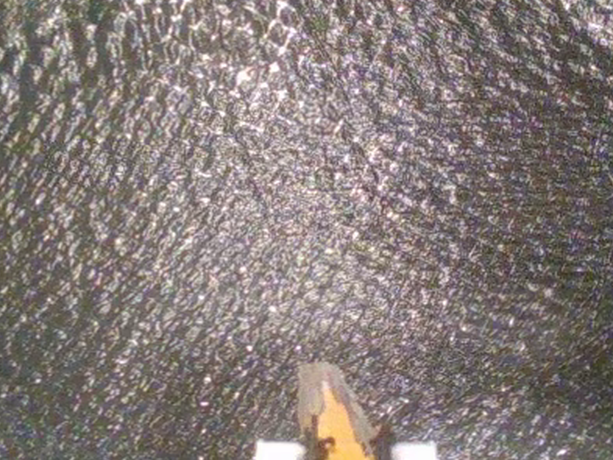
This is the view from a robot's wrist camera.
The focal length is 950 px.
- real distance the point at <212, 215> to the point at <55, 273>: 7 centimetres
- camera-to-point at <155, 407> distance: 37 centimetres
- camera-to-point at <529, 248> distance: 39 centimetres
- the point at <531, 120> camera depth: 40 centimetres
